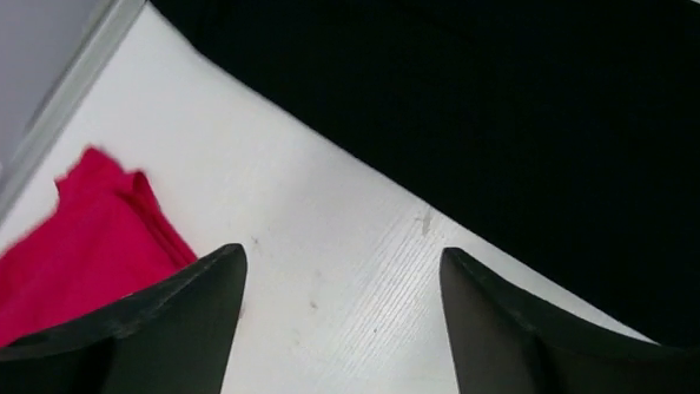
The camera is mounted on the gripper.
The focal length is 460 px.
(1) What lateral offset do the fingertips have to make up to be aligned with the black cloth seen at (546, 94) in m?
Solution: It's 0.167 m to the right.
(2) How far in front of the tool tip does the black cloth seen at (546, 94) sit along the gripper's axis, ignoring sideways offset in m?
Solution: 0.245 m.
